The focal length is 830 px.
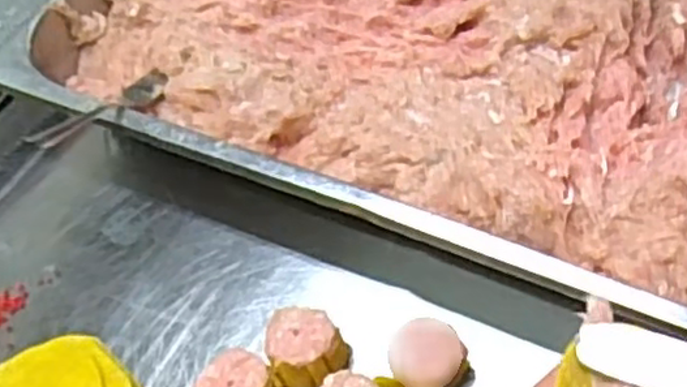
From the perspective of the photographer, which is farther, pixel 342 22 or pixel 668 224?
pixel 342 22

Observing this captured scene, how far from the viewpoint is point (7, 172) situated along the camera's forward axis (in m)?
0.62

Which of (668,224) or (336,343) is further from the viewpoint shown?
(336,343)

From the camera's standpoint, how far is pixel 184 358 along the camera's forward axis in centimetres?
50.1

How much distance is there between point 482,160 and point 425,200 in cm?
3.9

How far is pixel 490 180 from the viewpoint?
45.5 centimetres

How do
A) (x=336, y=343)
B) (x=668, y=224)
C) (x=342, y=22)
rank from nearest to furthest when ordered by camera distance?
(x=668, y=224) → (x=336, y=343) → (x=342, y=22)

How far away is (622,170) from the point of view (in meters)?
0.45

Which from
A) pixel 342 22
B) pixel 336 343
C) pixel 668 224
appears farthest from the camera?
pixel 342 22

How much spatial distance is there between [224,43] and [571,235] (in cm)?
26.1

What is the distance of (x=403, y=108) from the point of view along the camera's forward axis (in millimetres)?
505

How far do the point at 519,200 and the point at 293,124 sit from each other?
152 mm

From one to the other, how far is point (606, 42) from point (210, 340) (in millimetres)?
300

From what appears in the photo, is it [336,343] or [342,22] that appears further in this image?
[342,22]

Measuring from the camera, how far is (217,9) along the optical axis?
0.59 m

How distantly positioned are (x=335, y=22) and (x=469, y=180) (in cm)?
18.5

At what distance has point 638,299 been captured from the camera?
39.2cm

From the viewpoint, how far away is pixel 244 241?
535 mm

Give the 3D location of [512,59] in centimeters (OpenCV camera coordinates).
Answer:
(10.9, -8.6, 52.3)

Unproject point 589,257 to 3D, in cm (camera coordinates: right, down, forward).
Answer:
(12.9, 3.4, 42.5)

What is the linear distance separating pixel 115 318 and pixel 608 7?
35.5 cm

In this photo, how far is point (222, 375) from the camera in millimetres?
456

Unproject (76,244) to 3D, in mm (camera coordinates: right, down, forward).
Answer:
(-159, 30, 560)
